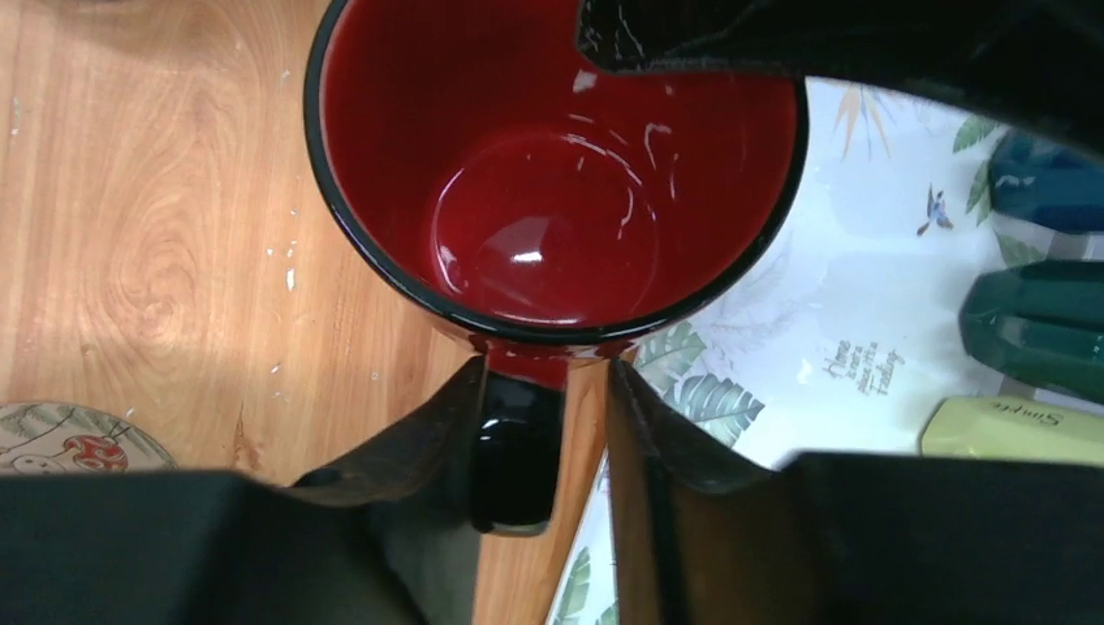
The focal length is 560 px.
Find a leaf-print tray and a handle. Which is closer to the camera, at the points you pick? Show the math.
Leaf-print tray: at (818, 363), depth ≈ 32.3 cm
Handle: at (516, 445), depth ≈ 10.5 cm
Comparison: 10.5 < 32.3
Closer to the camera: handle
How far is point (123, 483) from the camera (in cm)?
3.4
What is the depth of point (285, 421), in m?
0.237
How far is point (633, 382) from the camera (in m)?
0.122
